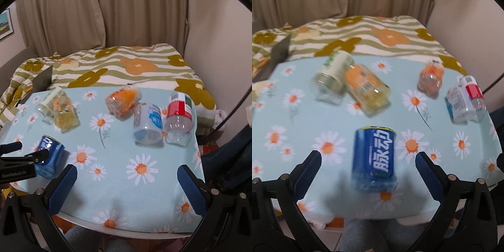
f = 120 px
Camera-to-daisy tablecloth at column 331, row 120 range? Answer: approximately 22.0 centimetres
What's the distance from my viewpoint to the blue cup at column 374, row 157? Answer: approximately 14.2 centimetres
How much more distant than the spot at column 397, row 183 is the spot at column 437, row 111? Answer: approximately 6.9 centimetres
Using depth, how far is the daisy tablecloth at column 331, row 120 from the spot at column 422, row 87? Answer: approximately 21.7 centimetres
